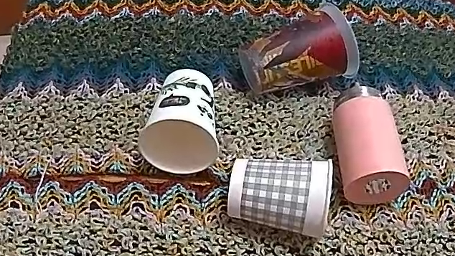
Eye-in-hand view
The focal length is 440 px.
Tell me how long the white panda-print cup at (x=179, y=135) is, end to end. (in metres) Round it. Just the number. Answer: 0.10
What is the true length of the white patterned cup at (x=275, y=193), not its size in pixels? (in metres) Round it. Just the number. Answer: 0.08
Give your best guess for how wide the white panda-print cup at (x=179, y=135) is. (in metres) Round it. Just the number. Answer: 0.06
